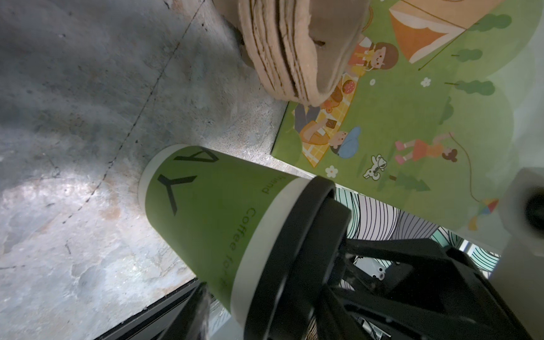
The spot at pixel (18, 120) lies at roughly 0.080 meters from the camera.
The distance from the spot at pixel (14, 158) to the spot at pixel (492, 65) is 0.342 meters.
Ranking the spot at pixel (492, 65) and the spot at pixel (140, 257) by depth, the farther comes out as the spot at pixel (492, 65).
